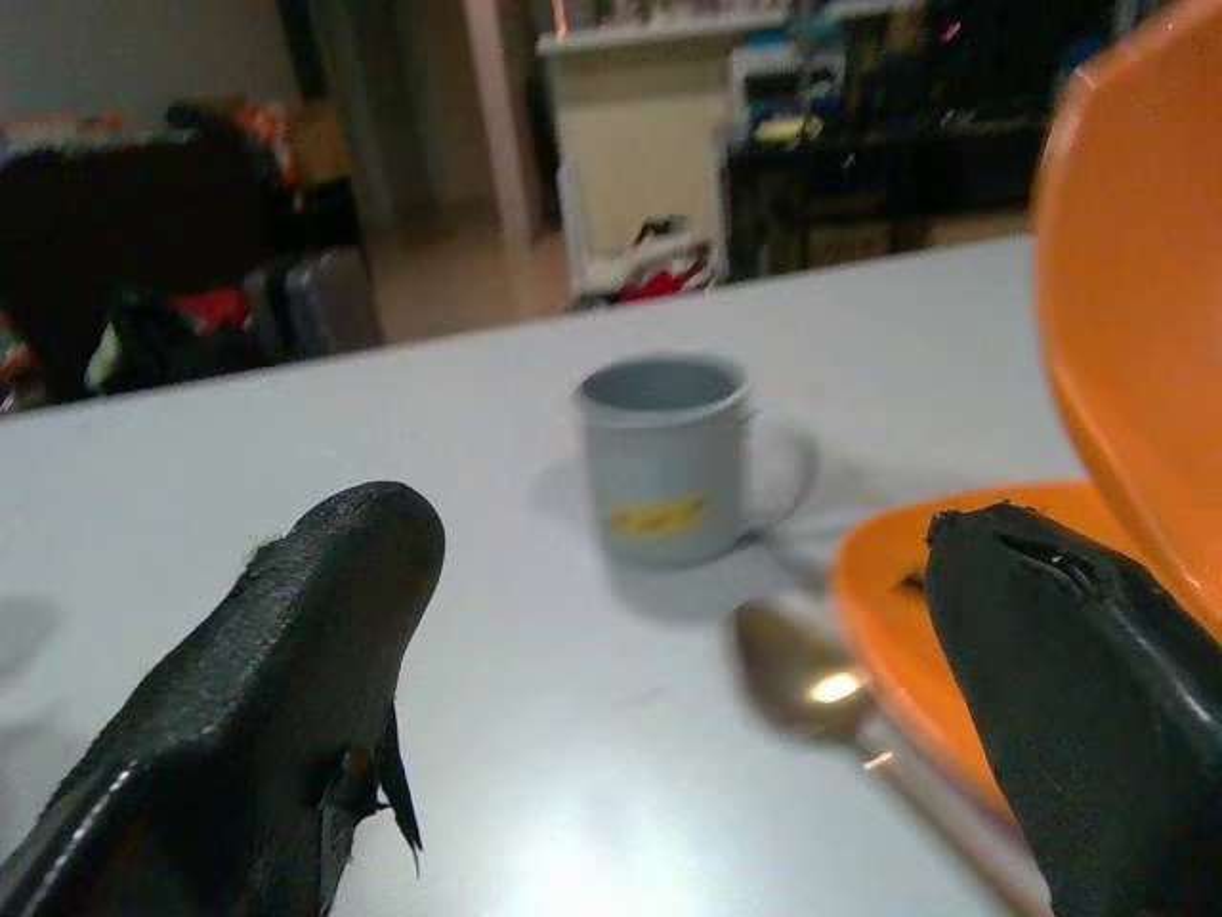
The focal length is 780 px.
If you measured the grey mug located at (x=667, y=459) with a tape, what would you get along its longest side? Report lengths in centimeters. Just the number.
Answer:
11
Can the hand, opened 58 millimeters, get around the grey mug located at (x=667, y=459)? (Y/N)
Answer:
N
